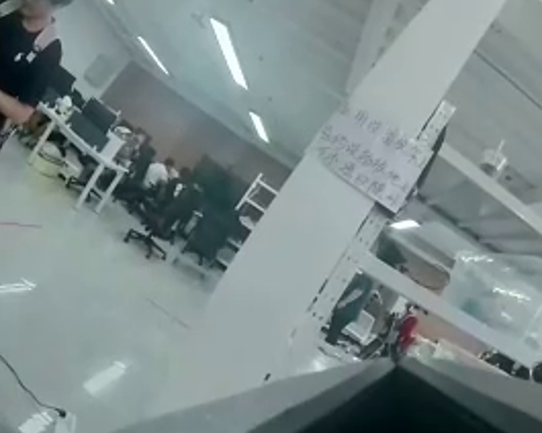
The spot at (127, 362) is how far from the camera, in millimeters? roughly 2178 mm
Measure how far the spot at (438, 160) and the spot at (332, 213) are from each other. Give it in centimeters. roughly 44 cm
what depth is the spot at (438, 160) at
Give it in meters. roughly 0.89 m
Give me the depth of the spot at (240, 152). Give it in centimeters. roughly 478 cm
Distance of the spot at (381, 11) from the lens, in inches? roughly 62 in
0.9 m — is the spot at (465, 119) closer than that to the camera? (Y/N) N
